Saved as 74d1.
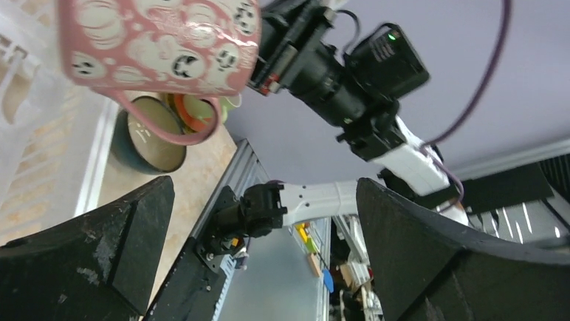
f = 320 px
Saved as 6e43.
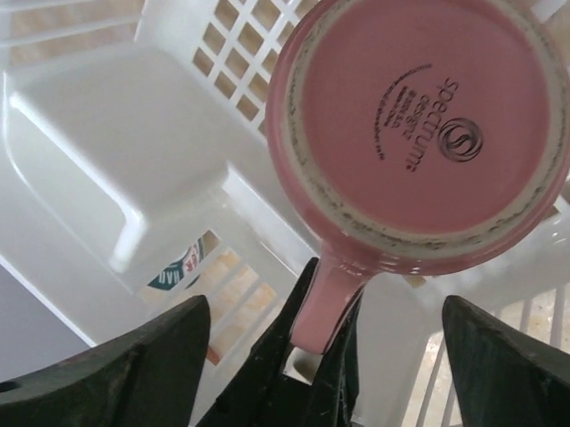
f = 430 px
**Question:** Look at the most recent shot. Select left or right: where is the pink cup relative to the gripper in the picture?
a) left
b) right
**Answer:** b

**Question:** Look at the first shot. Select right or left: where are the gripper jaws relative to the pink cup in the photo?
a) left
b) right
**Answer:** b

